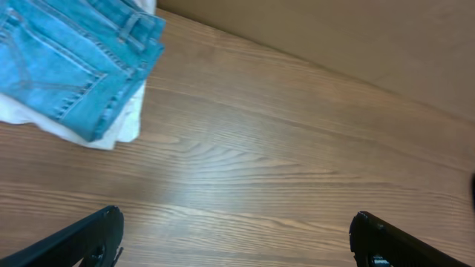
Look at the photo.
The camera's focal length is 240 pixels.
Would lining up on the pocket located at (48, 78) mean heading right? no
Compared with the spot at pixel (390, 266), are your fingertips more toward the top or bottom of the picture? top
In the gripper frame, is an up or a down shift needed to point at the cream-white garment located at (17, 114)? down
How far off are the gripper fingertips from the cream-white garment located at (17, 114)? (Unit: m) 0.418 meters
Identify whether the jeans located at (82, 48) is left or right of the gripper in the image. left
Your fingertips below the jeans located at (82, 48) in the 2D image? yes
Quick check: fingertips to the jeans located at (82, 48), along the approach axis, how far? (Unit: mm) 295 millimeters
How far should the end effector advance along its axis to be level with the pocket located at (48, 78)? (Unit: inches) 10.0 inches
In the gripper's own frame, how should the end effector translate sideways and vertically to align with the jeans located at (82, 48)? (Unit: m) left by 0.228 meters and up by 0.032 meters
